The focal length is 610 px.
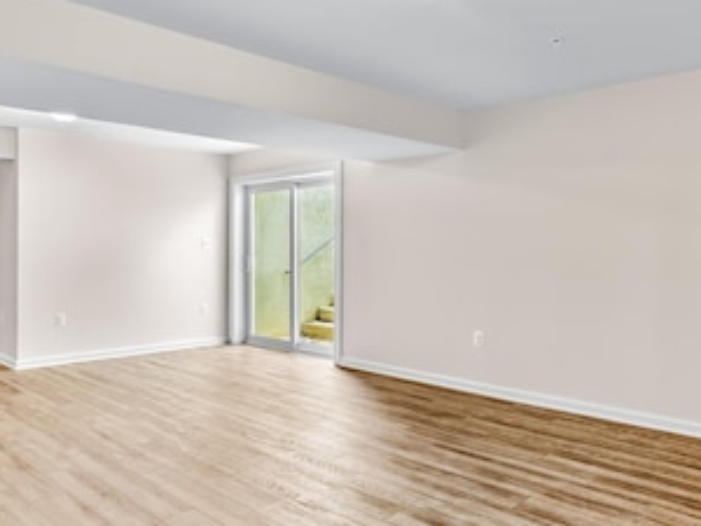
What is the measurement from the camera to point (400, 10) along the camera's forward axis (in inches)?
123

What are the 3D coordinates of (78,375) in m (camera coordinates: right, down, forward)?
(-2.64, 1.08, 5.76)

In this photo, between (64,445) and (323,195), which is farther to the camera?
(323,195)

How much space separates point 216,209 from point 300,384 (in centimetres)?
310

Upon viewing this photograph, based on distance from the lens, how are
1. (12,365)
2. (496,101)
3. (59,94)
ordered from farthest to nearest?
1. (12,365)
2. (496,101)
3. (59,94)

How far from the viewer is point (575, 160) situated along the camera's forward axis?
4750 mm

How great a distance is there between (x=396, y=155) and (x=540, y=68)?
5.91ft

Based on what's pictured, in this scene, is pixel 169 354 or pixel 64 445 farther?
pixel 169 354

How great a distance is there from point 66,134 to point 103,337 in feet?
7.34

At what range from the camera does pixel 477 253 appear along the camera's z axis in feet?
17.5

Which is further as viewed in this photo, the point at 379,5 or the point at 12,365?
the point at 12,365

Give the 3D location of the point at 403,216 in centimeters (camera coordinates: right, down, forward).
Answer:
(49, -45, 591)

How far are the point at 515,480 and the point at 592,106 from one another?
9.33ft

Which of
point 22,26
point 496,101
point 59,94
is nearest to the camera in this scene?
point 22,26

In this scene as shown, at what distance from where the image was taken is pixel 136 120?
13.7 feet

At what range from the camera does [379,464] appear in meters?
3.53

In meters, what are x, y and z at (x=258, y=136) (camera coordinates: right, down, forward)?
(-0.75, -1.00, 4.81)

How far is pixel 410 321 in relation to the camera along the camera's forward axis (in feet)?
19.2

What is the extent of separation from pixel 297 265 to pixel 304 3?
4.56 meters

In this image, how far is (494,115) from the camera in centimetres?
525

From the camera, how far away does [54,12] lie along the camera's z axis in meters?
2.92

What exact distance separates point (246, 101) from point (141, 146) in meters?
3.67

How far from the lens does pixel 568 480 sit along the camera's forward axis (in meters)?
3.36
